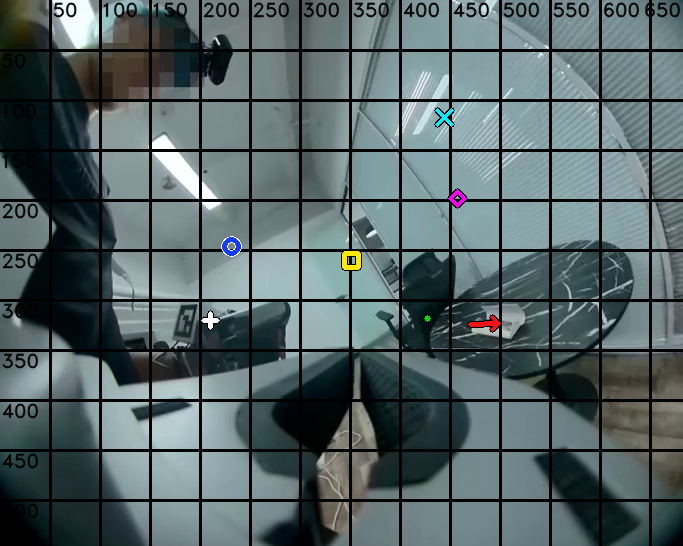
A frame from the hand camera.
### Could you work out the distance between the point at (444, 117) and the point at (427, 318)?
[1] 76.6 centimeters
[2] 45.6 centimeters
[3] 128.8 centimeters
3

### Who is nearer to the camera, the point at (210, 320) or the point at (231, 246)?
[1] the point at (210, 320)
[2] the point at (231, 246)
1

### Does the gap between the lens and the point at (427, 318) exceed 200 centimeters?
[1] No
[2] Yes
1

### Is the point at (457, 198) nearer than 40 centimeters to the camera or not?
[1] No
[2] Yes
1

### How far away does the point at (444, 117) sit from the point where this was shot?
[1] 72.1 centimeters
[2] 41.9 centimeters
1

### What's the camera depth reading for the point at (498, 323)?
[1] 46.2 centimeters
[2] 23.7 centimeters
1

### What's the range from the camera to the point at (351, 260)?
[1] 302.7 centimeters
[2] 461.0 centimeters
1

